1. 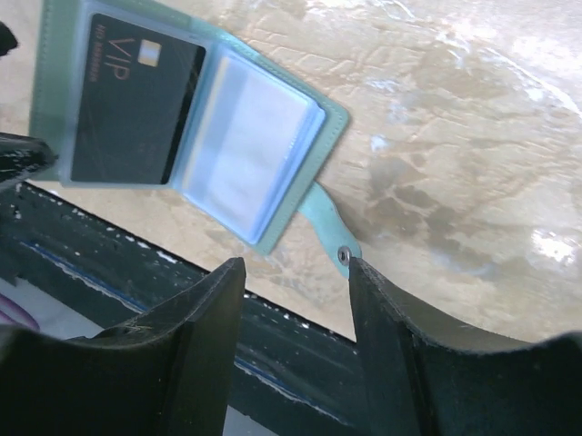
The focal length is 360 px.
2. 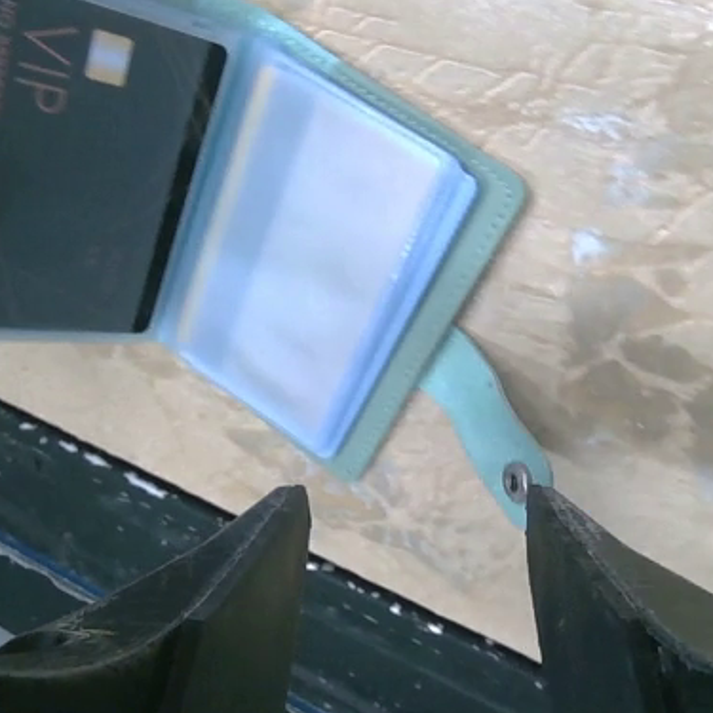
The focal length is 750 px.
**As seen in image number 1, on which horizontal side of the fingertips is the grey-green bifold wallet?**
left

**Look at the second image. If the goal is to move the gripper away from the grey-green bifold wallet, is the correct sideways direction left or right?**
right

